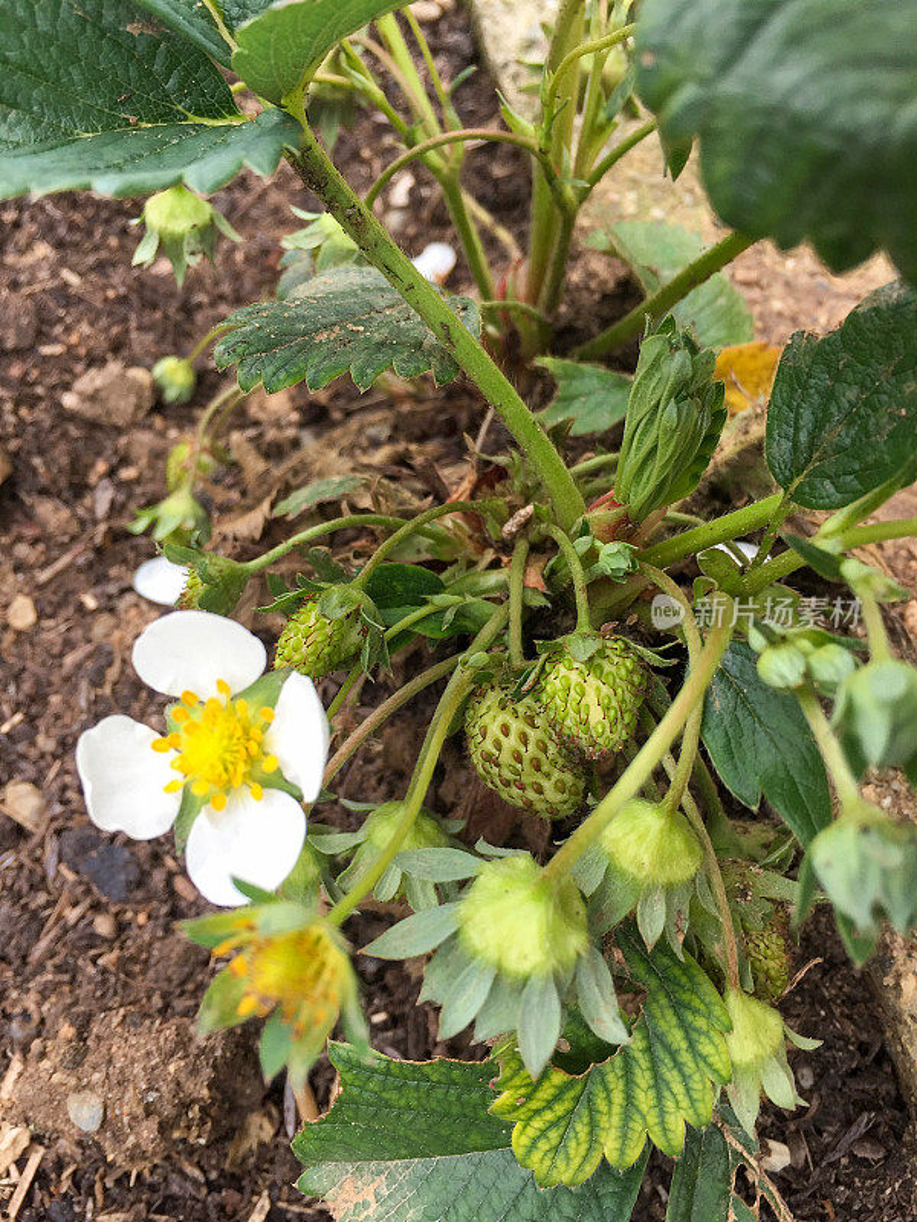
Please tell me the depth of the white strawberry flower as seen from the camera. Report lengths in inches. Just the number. 6.7
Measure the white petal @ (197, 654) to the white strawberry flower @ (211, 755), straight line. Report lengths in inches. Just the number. 0.4
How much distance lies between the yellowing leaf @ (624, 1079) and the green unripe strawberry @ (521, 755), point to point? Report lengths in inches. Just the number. 1.4
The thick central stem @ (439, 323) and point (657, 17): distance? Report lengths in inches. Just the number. 1.9
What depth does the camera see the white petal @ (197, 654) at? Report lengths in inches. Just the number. 6.9
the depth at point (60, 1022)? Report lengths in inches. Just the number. 8.3
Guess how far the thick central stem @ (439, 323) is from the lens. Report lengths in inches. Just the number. 6.8
